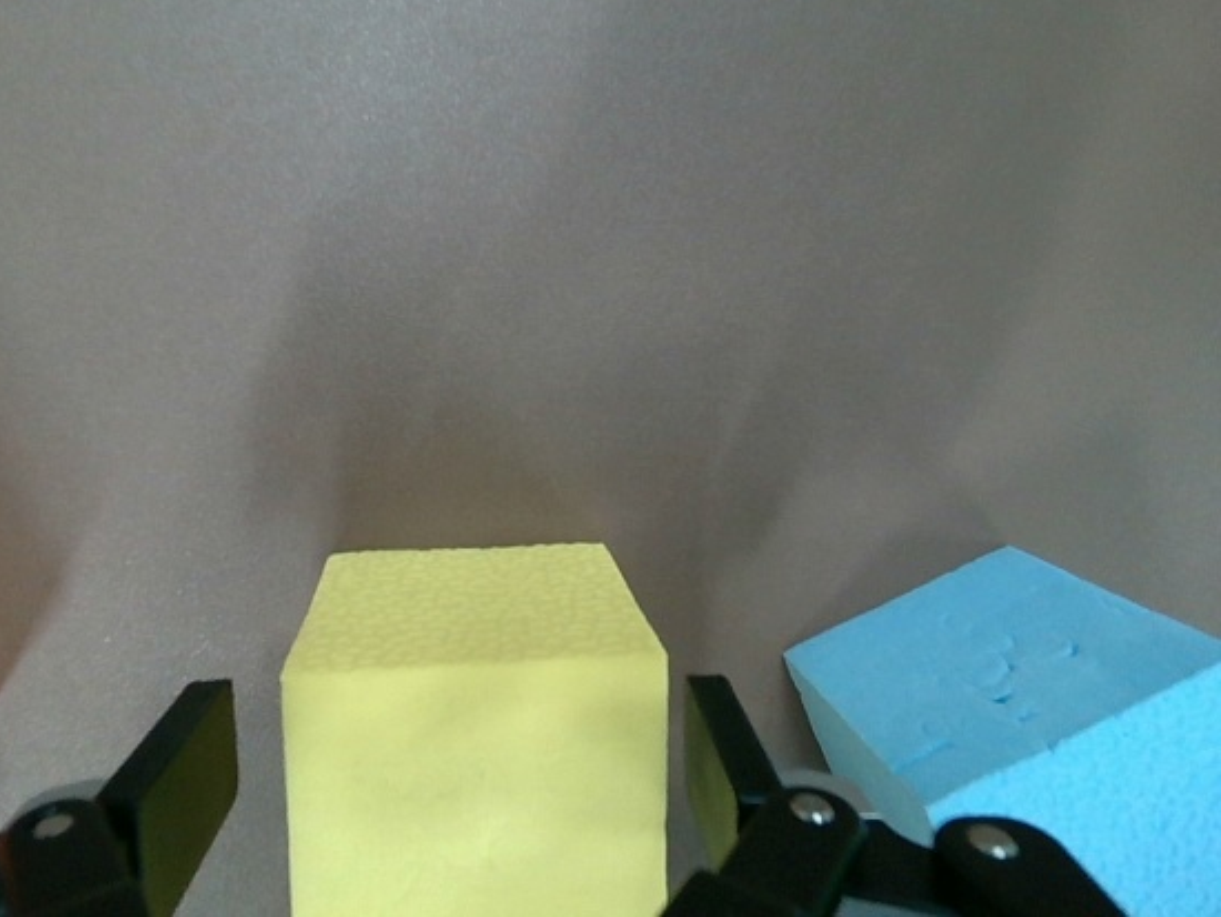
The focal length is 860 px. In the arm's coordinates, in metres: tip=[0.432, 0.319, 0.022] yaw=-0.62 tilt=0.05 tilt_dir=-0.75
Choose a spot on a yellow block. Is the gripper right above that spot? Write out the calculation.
Yellow block: pixel (478, 727)
Where the gripper would land: (459, 700)
Error right in the picture ≈ 0.003 m
Error up in the picture ≈ 0.013 m, after correcting for the viewing angle (in raw pixels, the point is below the landing spot)
Picture right, in the arm's axes = (cos(yaw), sin(yaw)) = (cos(-0.62), sin(-0.62)) = (0.814, -0.581)
Picture up, in the arm's axes = (-sin(yaw), cos(yaw)) = (0.581, 0.814)
Move = error right * picture right + error up * picture up = 0.003 * (0.814, -0.581) + 0.013 * (0.581, 0.814) = (0.010, 0.009) m
Target = tip + move = (0.432, 0.319) + (0.010, 0.009) = (0.442, 0.328) m
Distance to move = sqrt(0.010^2 + 0.009^2) = 0.013 m
Lined up (within 0.02 m)? 0.013 < 0.02, so yes
